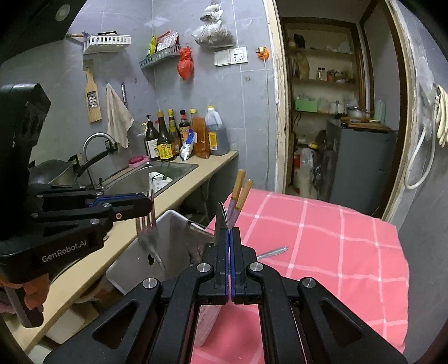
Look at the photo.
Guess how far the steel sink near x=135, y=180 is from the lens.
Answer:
Its depth is about 82.3 cm.
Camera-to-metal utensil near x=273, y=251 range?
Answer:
The depth is 32.3 cm.
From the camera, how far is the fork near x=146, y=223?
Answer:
It's 16.5 cm away.
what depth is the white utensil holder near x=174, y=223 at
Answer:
The camera is 20.4 cm from the white utensil holder near x=174, y=223.
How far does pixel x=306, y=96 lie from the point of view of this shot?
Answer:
159.8 cm.
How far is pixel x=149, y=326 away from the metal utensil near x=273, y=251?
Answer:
Looks like 31.2 cm.
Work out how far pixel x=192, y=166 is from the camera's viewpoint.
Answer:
Estimated at 75.4 cm.
